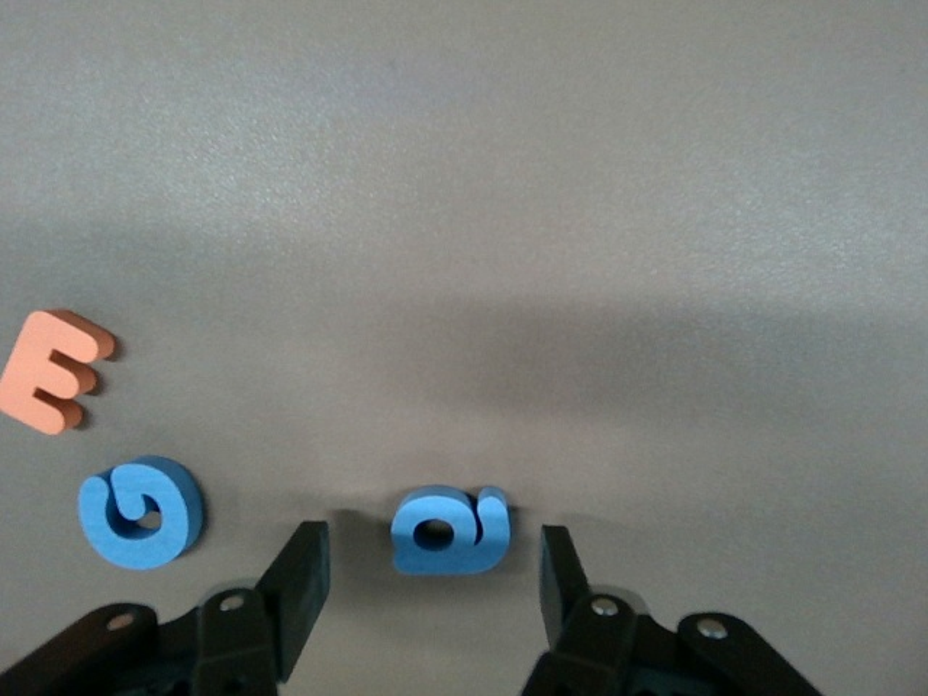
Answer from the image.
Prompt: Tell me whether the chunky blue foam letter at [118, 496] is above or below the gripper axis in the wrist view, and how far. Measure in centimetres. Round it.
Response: 2 cm up

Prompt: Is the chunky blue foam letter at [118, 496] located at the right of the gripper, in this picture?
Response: no

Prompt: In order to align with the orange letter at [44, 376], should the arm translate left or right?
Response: left

